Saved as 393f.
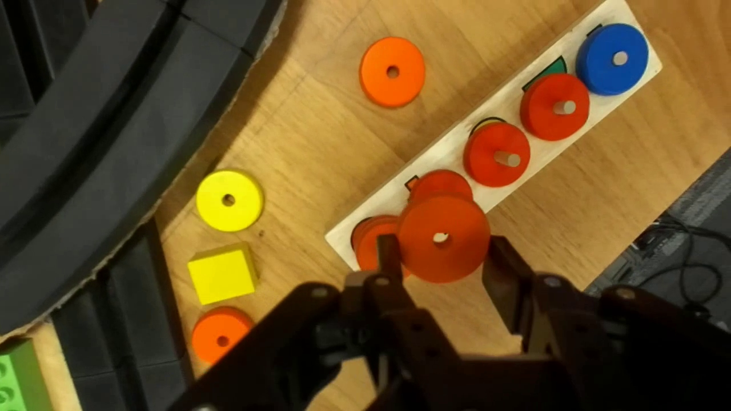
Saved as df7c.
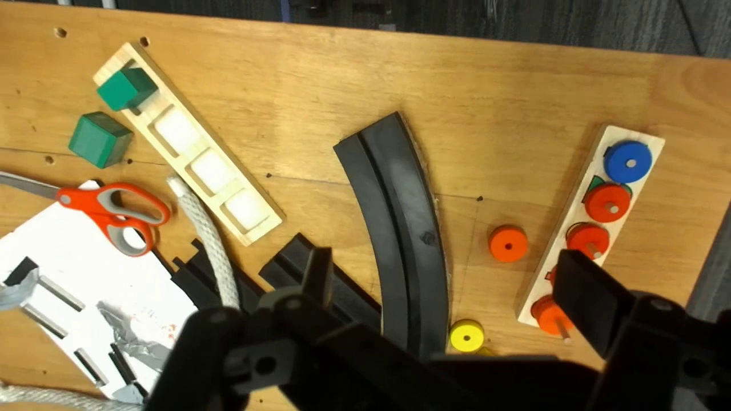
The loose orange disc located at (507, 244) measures 3.8 centimeters across.
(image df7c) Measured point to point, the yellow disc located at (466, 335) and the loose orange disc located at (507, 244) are 11.5 centimeters apart.
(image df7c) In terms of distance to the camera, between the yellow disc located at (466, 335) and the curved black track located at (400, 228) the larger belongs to the yellow disc.
